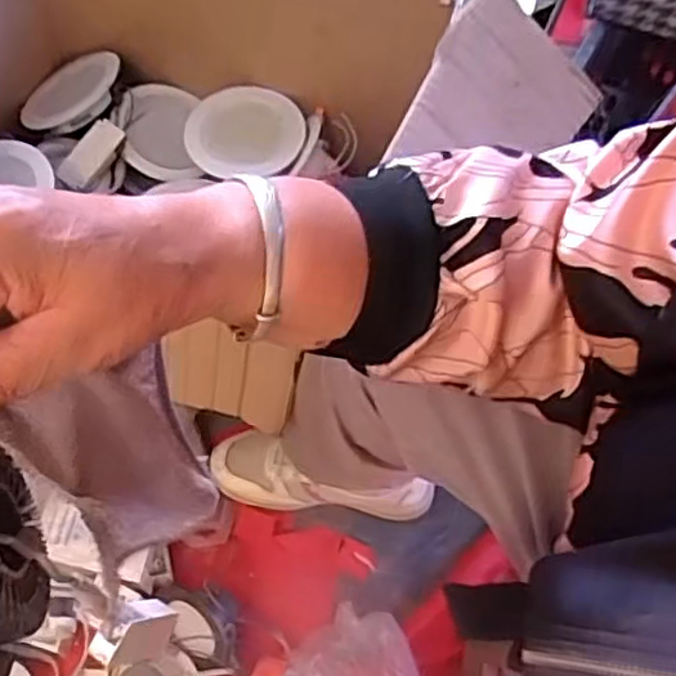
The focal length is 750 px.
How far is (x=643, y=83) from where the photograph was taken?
1221 millimetres

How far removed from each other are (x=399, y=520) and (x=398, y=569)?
5.6 centimetres

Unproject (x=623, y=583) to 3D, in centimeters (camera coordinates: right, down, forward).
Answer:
(9.4, 8.5, 26.5)

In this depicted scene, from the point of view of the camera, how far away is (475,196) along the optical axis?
31.8cm

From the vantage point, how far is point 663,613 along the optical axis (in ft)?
0.82

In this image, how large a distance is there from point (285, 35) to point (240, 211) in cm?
61.8

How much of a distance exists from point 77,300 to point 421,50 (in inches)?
25.04

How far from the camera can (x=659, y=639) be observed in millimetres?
248

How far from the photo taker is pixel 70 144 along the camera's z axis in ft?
2.92

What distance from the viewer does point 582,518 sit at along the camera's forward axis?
12.61 inches

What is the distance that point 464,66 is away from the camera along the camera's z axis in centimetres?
66.8

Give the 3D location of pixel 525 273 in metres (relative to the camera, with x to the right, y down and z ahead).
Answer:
(0.072, -0.023, 0.329)

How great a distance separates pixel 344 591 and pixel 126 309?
631 millimetres

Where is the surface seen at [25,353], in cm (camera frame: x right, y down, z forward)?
(-10.0, 0.5, 22.6)

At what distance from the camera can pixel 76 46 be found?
90.1 cm

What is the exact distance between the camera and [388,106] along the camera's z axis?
2.828 feet
